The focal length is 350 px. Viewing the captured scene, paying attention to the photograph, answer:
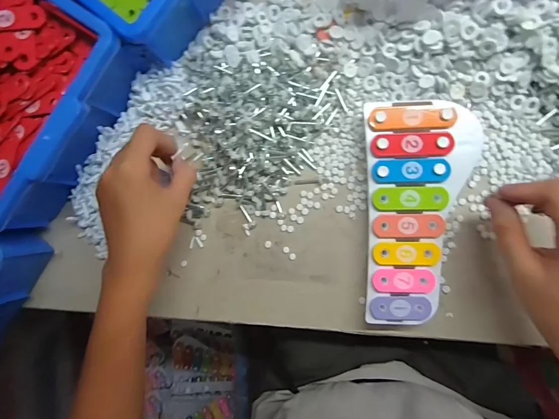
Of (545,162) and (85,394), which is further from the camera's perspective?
(545,162)

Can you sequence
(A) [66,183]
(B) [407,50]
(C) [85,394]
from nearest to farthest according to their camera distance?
(C) [85,394]
(B) [407,50]
(A) [66,183]

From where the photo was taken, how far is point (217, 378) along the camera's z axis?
101.9 centimetres

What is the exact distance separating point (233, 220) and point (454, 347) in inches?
12.77

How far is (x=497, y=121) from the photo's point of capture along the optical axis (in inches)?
14.64

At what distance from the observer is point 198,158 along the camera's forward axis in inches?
16.35

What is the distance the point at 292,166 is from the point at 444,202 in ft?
0.537

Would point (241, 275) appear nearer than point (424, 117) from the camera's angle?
No

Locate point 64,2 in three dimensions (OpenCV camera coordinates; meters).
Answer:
(-0.207, -0.200, 0.333)

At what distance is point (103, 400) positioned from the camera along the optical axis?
329 millimetres

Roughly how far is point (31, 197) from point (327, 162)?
1.041 ft

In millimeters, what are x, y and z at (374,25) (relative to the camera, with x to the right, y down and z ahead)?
(101, -196, 368)

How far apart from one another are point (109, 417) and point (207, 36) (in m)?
0.418

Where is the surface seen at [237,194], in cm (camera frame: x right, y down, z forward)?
(-4.9, -1.8, 40.1)

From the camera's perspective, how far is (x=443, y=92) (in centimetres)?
36.7

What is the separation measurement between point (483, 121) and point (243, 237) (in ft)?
0.970

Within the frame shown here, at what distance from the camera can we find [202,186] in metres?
0.409

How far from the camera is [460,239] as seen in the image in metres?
0.373

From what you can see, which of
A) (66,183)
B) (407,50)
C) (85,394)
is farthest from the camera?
(66,183)

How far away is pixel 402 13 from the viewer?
0.344 m

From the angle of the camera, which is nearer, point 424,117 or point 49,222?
point 424,117

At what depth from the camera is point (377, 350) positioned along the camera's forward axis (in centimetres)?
45.4

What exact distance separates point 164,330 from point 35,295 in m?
0.664
